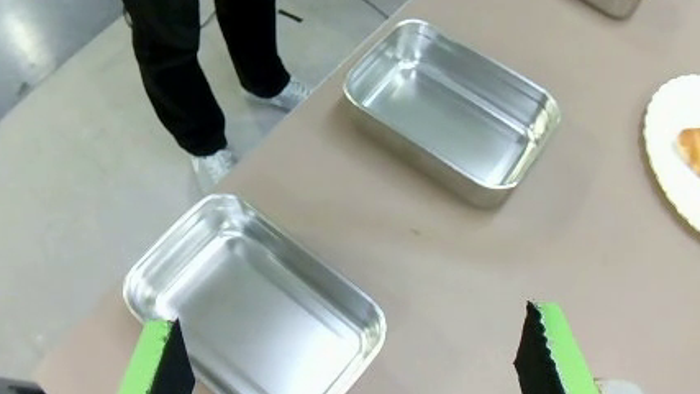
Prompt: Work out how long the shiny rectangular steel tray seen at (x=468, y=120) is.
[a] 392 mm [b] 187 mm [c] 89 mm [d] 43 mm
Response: [b]

